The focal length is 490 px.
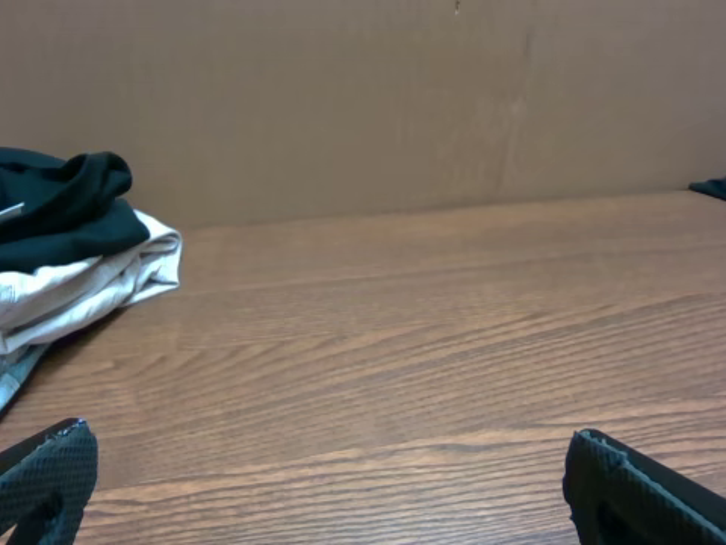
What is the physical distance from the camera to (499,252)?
0.561 metres

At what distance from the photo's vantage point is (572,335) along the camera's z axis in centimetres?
42.6

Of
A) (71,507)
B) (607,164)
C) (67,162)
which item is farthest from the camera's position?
(607,164)

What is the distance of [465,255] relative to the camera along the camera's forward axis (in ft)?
1.807

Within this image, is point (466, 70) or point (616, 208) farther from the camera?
point (616, 208)

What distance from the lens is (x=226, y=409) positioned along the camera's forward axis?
33.4 cm

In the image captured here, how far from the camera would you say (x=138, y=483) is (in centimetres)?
27.9

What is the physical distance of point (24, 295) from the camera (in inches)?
11.74

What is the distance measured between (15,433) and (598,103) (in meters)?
0.718

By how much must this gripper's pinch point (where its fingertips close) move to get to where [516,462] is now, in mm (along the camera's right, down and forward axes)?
(101, 83, 213)

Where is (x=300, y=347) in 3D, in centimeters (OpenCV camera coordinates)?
(-5.2, 6.1, 39.8)

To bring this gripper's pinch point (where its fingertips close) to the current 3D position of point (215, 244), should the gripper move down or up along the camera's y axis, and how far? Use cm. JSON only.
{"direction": "up", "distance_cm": 6.6}

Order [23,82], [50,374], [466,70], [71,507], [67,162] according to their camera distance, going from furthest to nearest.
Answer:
[466,70], [23,82], [67,162], [50,374], [71,507]

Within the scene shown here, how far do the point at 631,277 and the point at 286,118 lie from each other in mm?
405

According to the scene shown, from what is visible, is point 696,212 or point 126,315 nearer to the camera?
point 126,315

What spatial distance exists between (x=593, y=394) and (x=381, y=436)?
16.1 cm

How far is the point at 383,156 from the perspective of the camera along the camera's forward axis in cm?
61.1

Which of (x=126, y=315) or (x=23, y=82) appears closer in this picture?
(x=126, y=315)

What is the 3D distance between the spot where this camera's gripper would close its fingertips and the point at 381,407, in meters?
0.255

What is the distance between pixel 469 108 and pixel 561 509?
0.469m

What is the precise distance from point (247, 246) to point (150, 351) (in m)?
0.197

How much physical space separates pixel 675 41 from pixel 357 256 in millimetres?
497

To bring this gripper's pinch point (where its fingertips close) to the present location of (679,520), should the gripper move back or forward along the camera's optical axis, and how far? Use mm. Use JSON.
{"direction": "back", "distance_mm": 27}

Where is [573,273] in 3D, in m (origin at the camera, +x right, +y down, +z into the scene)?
(0.218, 0.001, 0.524)

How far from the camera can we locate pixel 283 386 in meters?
0.356

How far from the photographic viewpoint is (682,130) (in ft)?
2.359

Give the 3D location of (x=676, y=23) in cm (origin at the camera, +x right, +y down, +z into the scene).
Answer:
(38.8, -30.9, 62.8)
